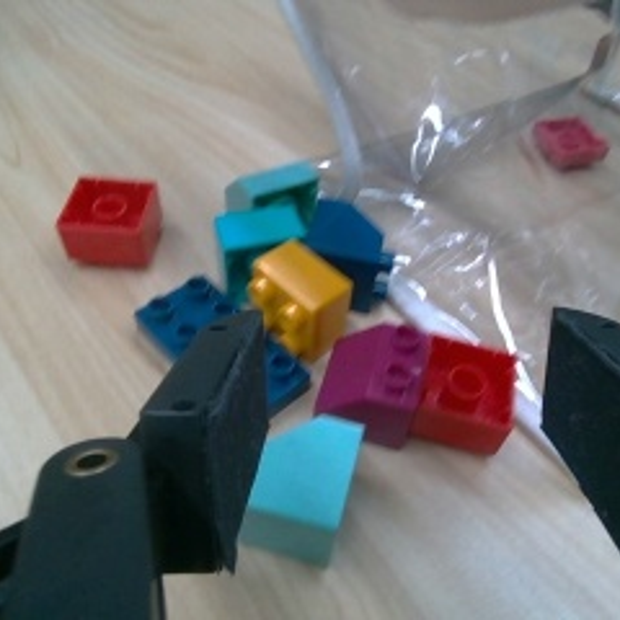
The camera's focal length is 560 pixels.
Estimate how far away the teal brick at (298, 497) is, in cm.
16.3
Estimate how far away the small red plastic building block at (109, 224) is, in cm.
23.7
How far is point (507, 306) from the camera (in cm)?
24.4
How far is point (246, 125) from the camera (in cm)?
31.0
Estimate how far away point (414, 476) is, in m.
0.188
